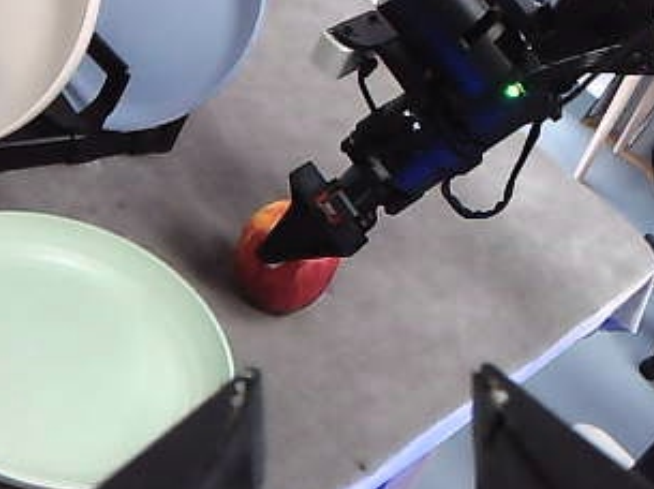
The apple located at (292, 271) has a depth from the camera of 0.658 meters.
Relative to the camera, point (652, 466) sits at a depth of 0.697 meters.
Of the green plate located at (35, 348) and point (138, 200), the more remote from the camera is point (138, 200).
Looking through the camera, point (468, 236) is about 0.901 meters away.
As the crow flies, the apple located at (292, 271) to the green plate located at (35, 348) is 0.177 meters.
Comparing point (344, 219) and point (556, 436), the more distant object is point (344, 219).
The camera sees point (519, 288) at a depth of 0.876 meters.
